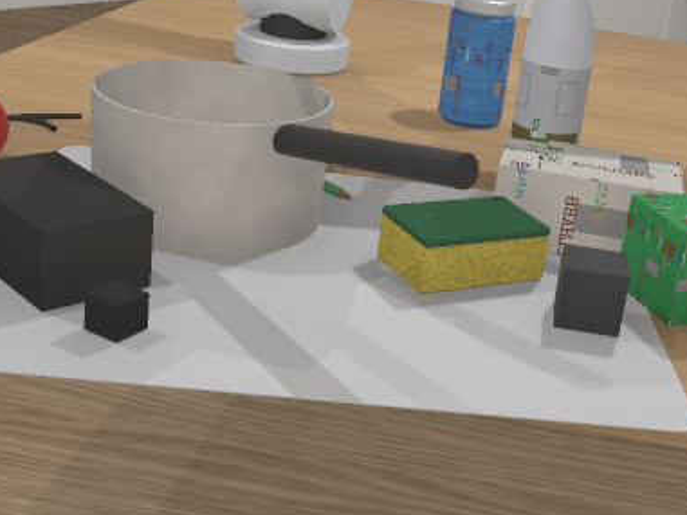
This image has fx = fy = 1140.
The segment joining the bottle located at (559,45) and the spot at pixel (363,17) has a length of 732 millimeters.
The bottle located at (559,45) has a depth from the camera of 922 millimeters.
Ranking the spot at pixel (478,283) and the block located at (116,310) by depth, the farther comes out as the spot at pixel (478,283).
